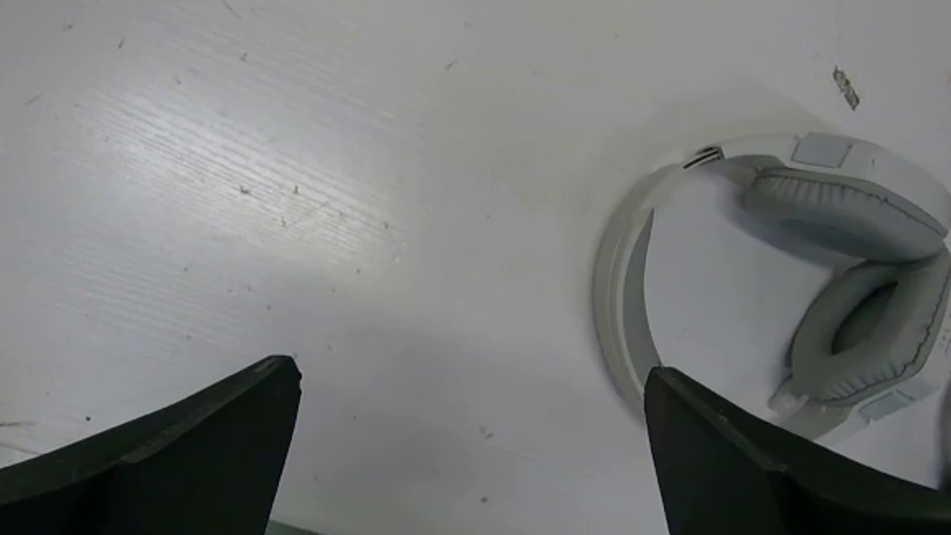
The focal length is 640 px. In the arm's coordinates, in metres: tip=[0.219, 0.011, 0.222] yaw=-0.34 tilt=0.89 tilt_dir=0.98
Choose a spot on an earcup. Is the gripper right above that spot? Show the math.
Earcup: at (865, 336)
Where the gripper would land: (372, 320)
Offset right in the image ≈ 0.287 m
Offset up in the image ≈ -0.011 m
Image right, in the arm's axes = (cos(yaw), sin(yaw)) = (cos(-0.34), sin(-0.34)) = (0.943, -0.333)
Image up, in the arm's axes = (-sin(yaw), cos(yaw)) = (0.333, 0.943)
Move = offset right * image right + offset up * image up = 0.287 * (0.943, -0.333) + (-0.011) * (0.333, 0.943) = (0.267, -0.106) m
Goal = tip + move = (0.219, 0.011) + (0.267, -0.106) = (0.486, -0.095) m
Length of the move = sqrt(0.267^2 + (-0.106)^2) = 0.287 m
Lined up (within 0.02 m)? 0.287 >= 0.02, so no
